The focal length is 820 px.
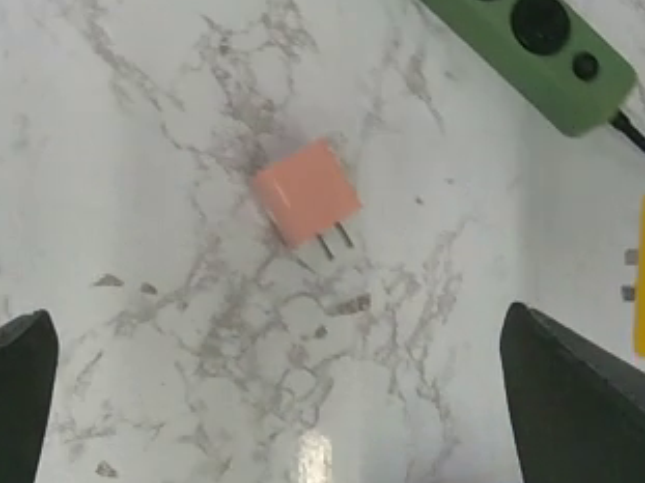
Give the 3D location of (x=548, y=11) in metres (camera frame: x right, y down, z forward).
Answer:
(0.127, -0.130, 0.460)

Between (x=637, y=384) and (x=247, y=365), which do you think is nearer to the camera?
(x=637, y=384)

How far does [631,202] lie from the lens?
1.622ft

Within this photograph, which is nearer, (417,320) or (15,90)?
(15,90)

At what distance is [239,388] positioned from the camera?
413 mm

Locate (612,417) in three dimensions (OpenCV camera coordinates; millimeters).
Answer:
(36, 22, 102)

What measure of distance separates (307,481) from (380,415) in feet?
0.169

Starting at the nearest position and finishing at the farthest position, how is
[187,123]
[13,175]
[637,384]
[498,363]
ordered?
[637,384] < [13,175] < [187,123] < [498,363]

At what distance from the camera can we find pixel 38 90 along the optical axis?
1.329ft

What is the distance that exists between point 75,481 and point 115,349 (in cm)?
6.5

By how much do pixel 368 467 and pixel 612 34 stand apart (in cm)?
30.2

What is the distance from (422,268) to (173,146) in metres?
0.150

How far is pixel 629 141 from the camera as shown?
1.640 feet

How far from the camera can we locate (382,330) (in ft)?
1.440

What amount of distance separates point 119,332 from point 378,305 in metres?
0.137

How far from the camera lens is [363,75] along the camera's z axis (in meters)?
0.457

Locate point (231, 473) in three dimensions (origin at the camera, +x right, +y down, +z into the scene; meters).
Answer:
(-0.046, 0.116, 0.406)

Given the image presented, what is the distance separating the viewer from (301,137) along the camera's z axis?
441mm

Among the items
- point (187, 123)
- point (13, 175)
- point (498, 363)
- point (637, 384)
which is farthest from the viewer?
point (498, 363)

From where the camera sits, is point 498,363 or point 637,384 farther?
point 498,363

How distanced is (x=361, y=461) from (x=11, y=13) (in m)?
0.293

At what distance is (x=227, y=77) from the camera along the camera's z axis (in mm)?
434

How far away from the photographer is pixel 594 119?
46.6cm
